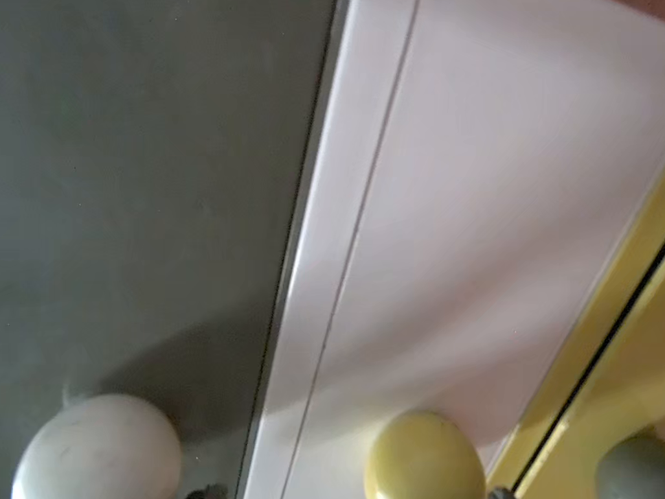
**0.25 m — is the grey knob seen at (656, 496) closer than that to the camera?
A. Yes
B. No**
A.

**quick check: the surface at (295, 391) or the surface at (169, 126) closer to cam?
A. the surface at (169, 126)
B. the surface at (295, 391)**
A.

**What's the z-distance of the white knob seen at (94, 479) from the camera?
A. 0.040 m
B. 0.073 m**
B.

